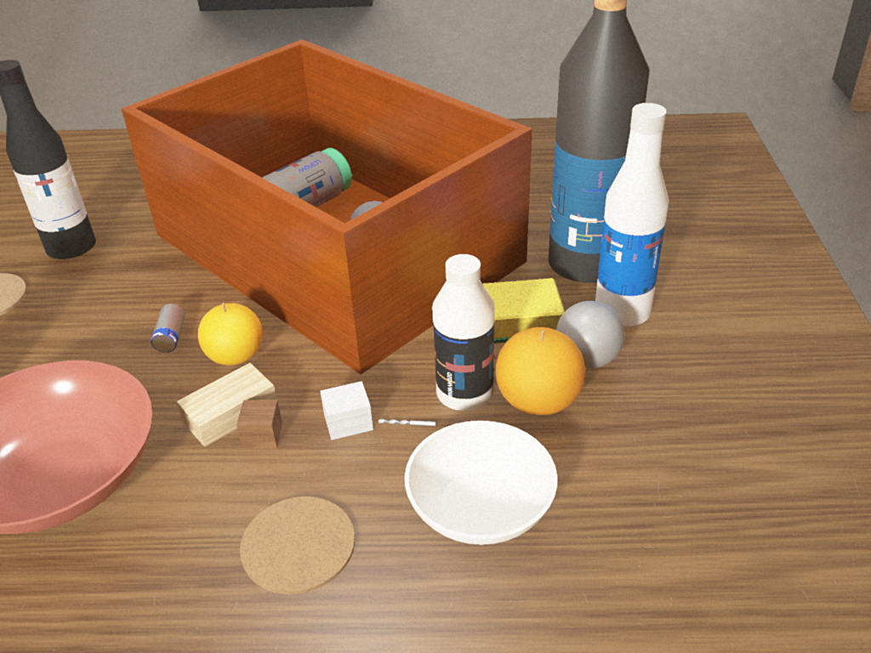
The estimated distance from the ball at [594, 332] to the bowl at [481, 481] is 18.3 centimeters.
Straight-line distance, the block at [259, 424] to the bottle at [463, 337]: 19.9 centimeters.
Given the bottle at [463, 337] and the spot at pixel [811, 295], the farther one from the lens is the spot at pixel [811, 295].
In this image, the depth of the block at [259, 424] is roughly 77.5 centimeters.
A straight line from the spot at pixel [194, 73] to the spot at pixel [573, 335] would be 298.1 centimeters long.
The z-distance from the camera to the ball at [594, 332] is 81.9 centimeters.
